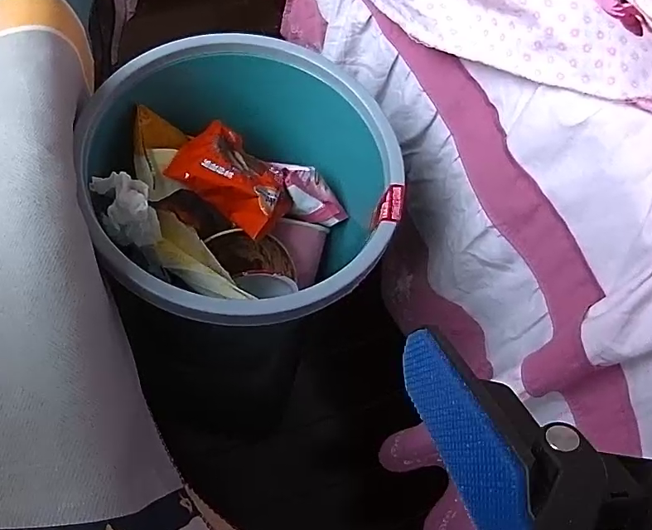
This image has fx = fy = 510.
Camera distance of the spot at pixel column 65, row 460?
192 millimetres
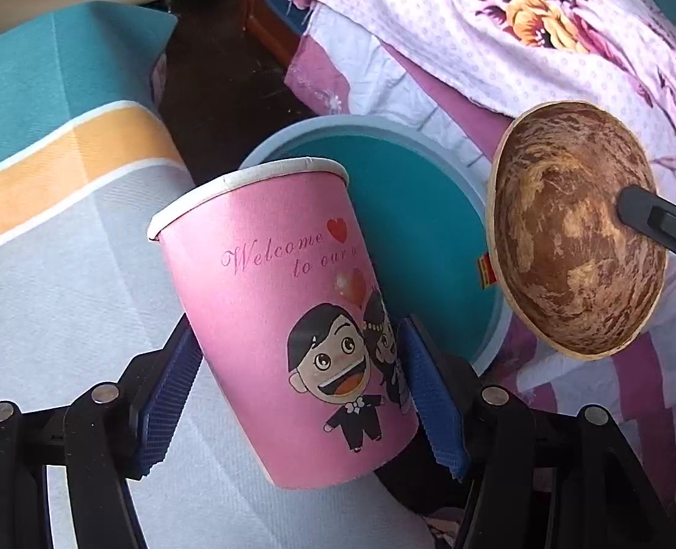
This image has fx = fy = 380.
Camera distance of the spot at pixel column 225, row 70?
849 millimetres
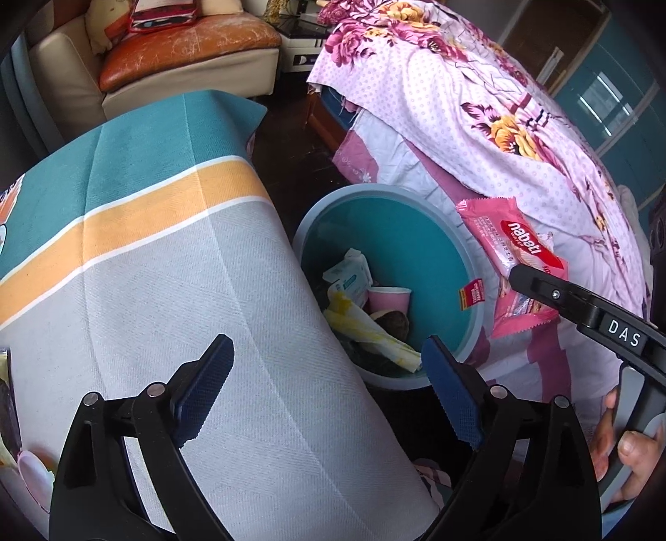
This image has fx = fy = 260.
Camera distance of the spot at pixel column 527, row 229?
158 millimetres
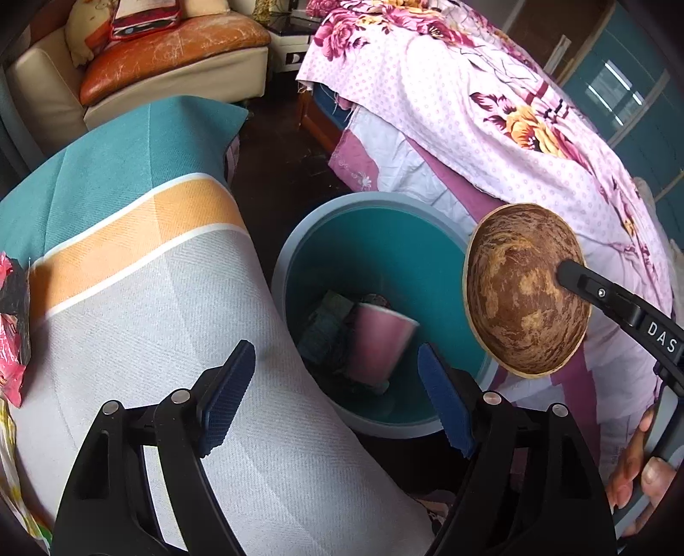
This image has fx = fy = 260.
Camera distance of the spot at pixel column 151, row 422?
60 millimetres
